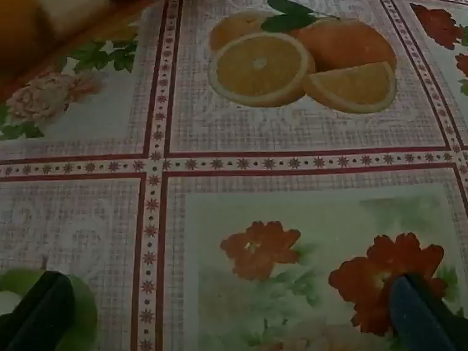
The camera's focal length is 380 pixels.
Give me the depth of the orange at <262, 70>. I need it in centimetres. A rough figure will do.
The camera is 16 cm from the orange at <262, 70>.
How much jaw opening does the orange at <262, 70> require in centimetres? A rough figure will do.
5 cm
